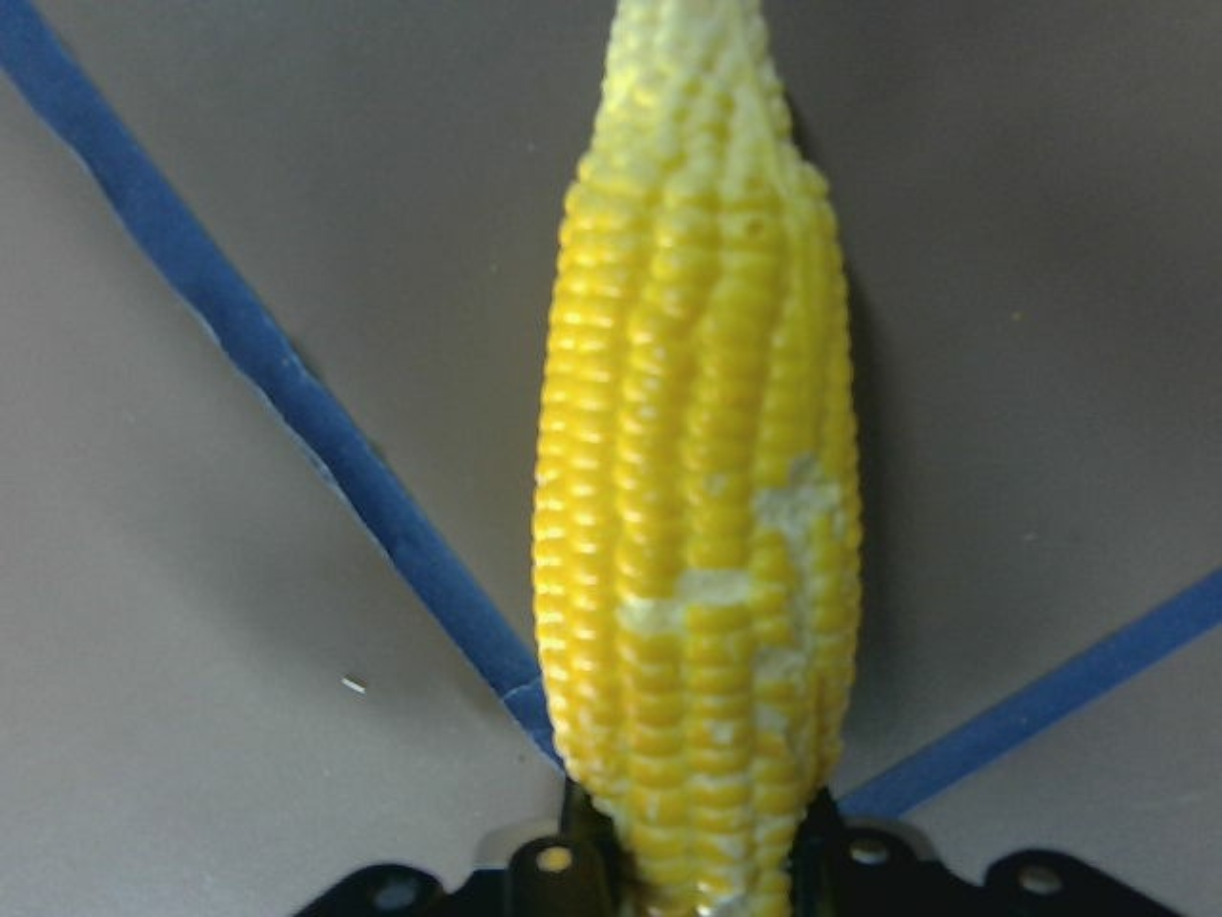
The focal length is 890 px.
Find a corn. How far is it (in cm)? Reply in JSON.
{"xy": [697, 526], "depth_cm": 11.3}
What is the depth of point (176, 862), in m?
0.17
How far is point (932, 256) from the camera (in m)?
0.15
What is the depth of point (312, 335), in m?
0.15
